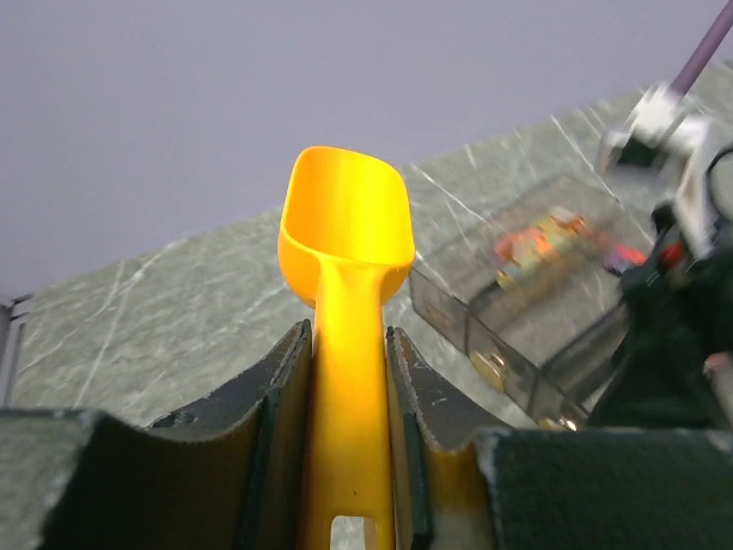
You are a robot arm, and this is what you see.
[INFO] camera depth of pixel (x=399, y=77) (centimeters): 59.9
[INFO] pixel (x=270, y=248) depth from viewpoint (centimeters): 59.7
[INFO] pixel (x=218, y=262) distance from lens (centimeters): 59.1
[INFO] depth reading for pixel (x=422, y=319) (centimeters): 48.7
